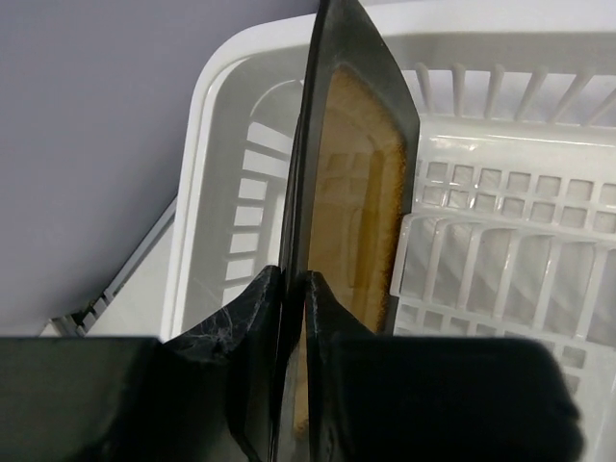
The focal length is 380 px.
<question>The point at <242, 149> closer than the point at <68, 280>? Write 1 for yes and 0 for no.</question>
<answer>1</answer>
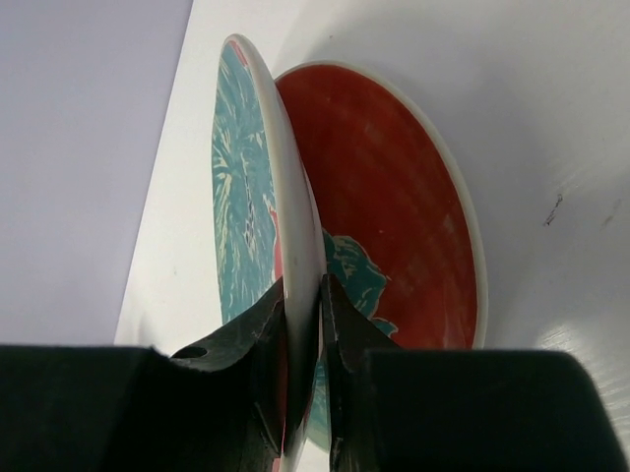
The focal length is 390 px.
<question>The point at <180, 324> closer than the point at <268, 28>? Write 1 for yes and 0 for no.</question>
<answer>0</answer>
